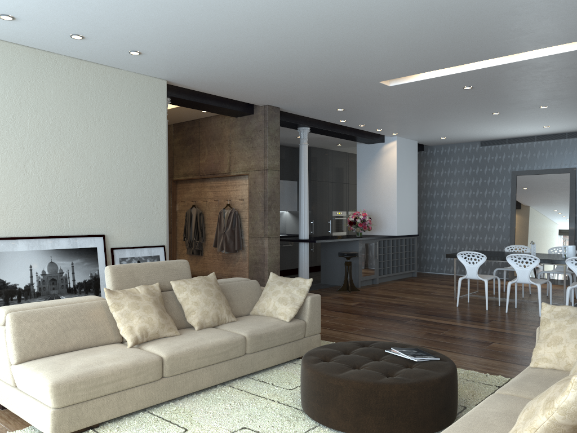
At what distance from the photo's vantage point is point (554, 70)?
5.68 m

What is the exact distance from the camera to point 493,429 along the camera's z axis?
87.6 inches

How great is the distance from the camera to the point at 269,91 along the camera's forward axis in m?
6.62

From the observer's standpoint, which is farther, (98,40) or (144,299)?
(98,40)

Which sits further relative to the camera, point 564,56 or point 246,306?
point 564,56

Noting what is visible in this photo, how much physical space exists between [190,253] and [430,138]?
18.4ft

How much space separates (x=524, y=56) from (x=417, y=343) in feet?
10.7

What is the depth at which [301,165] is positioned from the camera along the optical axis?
8.77 meters

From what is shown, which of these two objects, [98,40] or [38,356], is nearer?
[38,356]

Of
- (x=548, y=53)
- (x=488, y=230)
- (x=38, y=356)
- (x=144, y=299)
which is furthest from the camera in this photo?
(x=488, y=230)

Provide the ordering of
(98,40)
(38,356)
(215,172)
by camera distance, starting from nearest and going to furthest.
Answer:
1. (38,356)
2. (98,40)
3. (215,172)

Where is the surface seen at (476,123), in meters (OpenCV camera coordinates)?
(3.38, -1.66, 8.95)

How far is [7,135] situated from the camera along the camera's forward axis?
15.6 feet

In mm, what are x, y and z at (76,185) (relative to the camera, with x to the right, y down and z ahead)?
(-2228, -328, 5248)

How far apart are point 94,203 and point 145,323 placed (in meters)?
2.16

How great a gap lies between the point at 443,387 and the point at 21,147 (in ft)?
14.1

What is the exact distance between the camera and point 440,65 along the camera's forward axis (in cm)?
549

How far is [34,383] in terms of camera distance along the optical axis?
3.02 m

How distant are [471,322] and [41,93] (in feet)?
18.3

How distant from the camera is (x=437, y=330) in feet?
19.3

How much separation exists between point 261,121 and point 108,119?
257 centimetres

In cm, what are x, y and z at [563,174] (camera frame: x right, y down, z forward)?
(545, -83, 991)

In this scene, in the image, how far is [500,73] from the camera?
579 cm
